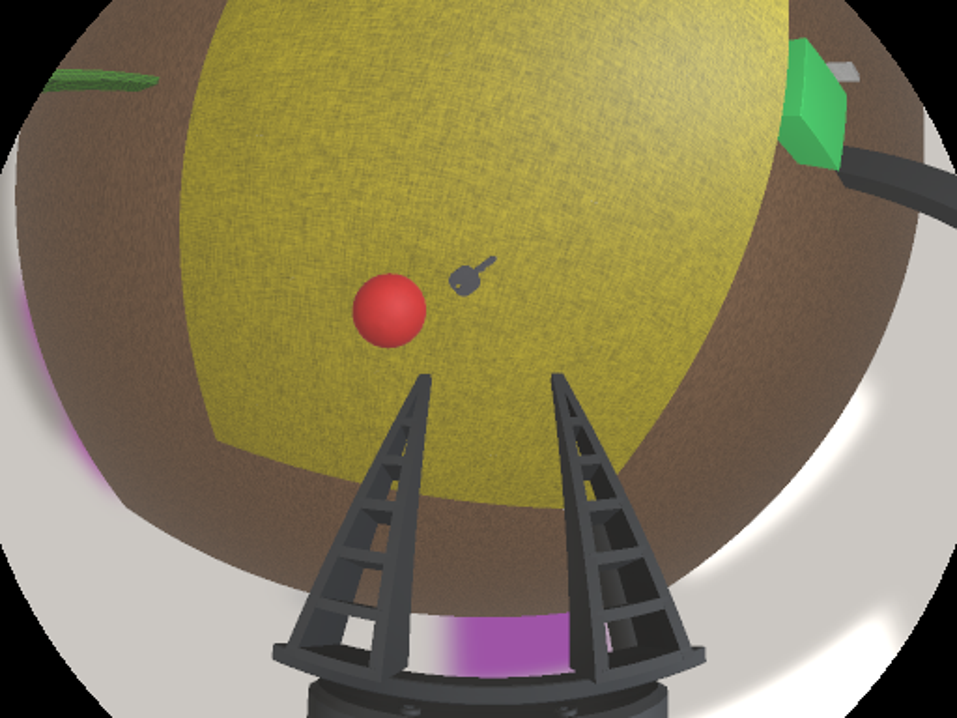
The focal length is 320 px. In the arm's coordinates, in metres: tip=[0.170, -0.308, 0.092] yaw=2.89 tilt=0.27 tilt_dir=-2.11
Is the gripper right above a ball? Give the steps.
Ball: pixel (389, 311)
Going straight down, the gripper lands at: (476, 280)
Offset right in the image: about -0.060 m
Offset up in the image: about -0.002 m
Image right, in the arm's axes = (cos(yaw), sin(yaw)) = (cos(2.89), sin(2.89)) = (-0.969, 0.249)
Image up, in the arm's axes = (-sin(yaw), cos(yaw)) = (-0.249, -0.969)
Move = offset right * image right + offset up * image up = -0.060 * (-0.969, 0.249) + (-0.002) * (-0.249, -0.969) = (0.059, -0.013) m
Goal = tip + move = (0.170, -0.308) + (0.059, -0.013) = (0.229, -0.321) m
Length of the move = sqrt(0.059^2 + (-0.013)^2) = 0.060 m
Lined up (within 0.02 m)? 0.060 >= 0.02, so no
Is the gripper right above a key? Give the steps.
Key: pixel (468, 277)
Going straight down, the gripper lands at: (476, 280)
Offset right in the image: about -0.007 m
Offset up in the image: about 0.003 m
Image right, in the arm's axes = (cos(yaw), sin(yaw)) = (cos(2.89), sin(2.89)) = (-0.969, 0.249)
Image up, in the arm's axes = (-sin(yaw), cos(yaw)) = (-0.249, -0.969)
Move = offset right * image right + offset up * image up = -0.007 * (-0.969, 0.249) + 0.003 * (-0.249, -0.969) = (0.006, -0.005) m
Goal = tip + move = (0.170, -0.308) + (0.006, -0.005) = (0.176, -0.313) m
Length of the move = sqrt(0.006^2 + (-0.005)^2) = 0.008 m
Lined up (within 0.02 m)? 0.008 < 0.02, so yes
